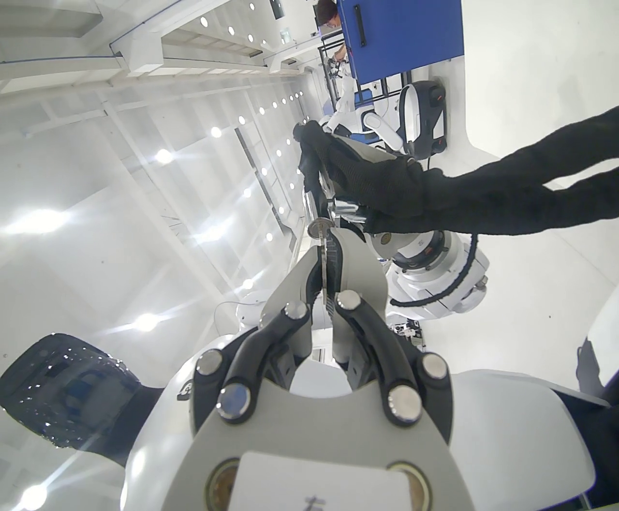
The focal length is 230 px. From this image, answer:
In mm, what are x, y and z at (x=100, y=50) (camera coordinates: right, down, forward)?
(-3040, -2768, 2872)

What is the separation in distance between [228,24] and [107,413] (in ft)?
22.165

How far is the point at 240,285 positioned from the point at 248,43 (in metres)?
5.516

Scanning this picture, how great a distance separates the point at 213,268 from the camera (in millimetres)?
4038

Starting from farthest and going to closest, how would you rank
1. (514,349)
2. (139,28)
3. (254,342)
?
1. (139,28)
2. (514,349)
3. (254,342)

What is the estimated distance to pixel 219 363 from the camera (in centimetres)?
7.1

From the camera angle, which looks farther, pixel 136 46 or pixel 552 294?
pixel 136 46

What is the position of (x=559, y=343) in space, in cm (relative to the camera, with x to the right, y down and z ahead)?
(102.7, 40.4, 92.3)

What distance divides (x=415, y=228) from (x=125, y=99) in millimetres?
4736

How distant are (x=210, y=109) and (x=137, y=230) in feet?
9.395

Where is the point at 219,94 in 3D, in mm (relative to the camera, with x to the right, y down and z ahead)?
(-2020, -3223, 4747)

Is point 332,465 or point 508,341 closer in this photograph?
point 332,465

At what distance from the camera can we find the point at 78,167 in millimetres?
2640

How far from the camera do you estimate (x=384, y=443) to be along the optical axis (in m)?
0.053

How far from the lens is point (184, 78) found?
4091mm

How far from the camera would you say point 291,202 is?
616.1cm

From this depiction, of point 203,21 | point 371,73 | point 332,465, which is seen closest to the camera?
point 332,465

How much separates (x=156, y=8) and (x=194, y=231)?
321.4cm

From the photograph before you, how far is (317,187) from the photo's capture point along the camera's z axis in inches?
6.63

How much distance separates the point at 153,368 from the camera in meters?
2.923

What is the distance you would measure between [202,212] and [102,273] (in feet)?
5.749

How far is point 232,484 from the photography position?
0.047 metres

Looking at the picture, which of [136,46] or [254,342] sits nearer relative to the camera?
[254,342]
